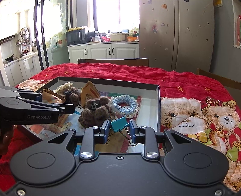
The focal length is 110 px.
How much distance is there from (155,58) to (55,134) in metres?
1.254

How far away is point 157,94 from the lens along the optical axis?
258 millimetres

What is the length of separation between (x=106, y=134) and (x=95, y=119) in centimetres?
7.4

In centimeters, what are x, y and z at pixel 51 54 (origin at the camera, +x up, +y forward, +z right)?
(73.1, 165.8, -124.4)

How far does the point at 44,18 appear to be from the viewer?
1213mm

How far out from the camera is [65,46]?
1.914 metres

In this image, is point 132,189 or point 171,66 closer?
point 132,189

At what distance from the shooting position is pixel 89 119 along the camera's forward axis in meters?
0.172

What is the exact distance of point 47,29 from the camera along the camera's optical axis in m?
1.441

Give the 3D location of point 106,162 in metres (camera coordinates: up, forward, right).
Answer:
(-0.035, 0.051, -0.007)

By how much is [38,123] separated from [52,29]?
223.2 cm

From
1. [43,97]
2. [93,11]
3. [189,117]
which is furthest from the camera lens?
[93,11]

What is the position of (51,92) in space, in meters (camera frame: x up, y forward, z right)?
(0.005, 0.194, -0.137)

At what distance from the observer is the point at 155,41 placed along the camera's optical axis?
1.108m

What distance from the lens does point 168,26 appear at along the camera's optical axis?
0.969 metres

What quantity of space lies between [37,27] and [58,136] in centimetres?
198.9

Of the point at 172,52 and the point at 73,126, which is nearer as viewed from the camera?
the point at 73,126

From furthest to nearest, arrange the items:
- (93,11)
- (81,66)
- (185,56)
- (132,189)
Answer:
(93,11) > (185,56) > (81,66) > (132,189)

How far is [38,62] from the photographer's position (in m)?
1.993

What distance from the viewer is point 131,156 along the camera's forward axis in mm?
56

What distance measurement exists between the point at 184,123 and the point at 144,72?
27.9 cm

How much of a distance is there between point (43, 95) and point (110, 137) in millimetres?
152

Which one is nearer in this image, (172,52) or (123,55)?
(172,52)
